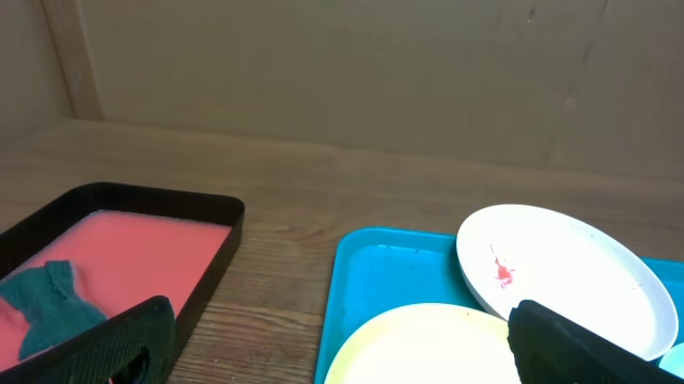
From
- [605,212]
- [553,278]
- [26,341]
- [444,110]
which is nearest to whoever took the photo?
[26,341]

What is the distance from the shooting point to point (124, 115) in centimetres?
63.2

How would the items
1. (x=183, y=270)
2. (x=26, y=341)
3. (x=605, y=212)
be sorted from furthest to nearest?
(x=605, y=212), (x=183, y=270), (x=26, y=341)

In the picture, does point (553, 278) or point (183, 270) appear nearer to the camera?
point (183, 270)

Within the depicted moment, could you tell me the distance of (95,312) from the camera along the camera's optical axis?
0.814 feet

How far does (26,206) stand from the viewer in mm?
396

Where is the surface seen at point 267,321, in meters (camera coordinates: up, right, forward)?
(-0.107, -0.062, 0.287)

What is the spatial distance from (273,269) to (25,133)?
0.532m

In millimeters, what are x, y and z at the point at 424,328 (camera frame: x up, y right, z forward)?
(-107, 65, 275)

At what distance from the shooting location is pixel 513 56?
0.535 metres

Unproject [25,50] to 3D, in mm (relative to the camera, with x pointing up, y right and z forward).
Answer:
(228, -508, 550)

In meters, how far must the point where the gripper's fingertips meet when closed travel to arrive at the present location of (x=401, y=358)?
0.192

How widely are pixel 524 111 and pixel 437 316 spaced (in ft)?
1.436

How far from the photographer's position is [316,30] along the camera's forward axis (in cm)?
54.1

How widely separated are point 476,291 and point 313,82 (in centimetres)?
42.2

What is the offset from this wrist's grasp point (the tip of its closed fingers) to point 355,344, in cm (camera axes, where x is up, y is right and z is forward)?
(-7.6, 1.0, 15.7)

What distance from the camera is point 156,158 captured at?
524 millimetres

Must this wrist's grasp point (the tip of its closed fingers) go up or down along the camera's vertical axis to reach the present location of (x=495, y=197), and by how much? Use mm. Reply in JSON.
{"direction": "up", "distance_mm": 27}

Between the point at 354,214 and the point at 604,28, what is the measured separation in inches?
18.37

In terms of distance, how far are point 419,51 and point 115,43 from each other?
501 millimetres

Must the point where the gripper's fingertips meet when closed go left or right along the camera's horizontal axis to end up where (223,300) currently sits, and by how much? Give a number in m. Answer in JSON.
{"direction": "left", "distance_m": 0.103}

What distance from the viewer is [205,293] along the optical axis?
285 millimetres

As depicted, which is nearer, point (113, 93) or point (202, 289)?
point (202, 289)

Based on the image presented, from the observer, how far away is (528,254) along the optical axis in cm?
36.5

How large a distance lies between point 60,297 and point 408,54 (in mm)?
520

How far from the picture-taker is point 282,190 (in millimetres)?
472

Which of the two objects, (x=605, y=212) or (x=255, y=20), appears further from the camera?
(x=255, y=20)
